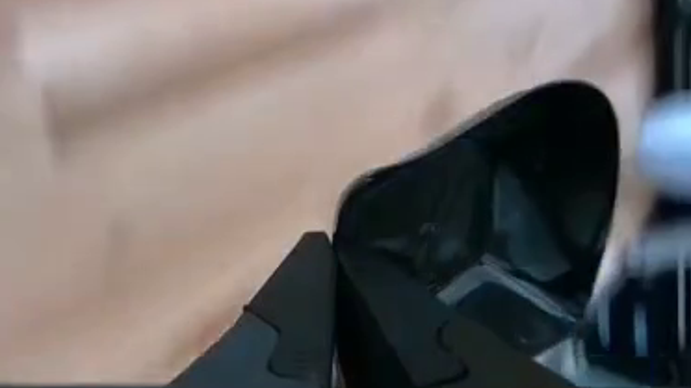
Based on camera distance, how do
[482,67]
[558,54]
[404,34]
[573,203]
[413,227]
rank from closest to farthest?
[413,227] < [573,203] < [404,34] < [482,67] < [558,54]

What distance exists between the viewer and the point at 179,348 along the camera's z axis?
9.85 inches

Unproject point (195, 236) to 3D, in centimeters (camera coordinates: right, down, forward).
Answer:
(-6.3, 1.8, 24.8)

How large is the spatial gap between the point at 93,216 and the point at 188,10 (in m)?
0.09

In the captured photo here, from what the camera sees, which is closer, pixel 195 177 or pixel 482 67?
pixel 195 177

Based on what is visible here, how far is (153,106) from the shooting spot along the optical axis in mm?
223

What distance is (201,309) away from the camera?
10.10 inches

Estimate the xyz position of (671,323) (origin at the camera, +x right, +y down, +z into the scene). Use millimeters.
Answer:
(398, 159, 792)

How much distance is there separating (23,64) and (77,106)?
0.075 ft

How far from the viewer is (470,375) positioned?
2.47 inches

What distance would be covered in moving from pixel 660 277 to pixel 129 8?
741 mm

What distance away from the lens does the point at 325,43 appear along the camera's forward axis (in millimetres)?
288

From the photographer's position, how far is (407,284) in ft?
0.28

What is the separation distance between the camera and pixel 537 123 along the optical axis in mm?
143

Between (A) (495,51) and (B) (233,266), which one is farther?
(A) (495,51)

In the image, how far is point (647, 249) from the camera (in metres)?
0.68

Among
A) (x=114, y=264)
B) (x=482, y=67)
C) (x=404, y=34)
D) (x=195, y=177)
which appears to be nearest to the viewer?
(x=114, y=264)

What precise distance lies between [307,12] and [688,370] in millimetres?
759

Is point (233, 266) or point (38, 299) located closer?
point (38, 299)

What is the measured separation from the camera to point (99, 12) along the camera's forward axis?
0.655 feet

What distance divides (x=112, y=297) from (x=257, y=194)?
0.08 meters

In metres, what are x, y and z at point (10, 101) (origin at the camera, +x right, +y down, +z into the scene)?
(-0.108, -0.030, 0.182)

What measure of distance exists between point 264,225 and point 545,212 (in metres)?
0.15
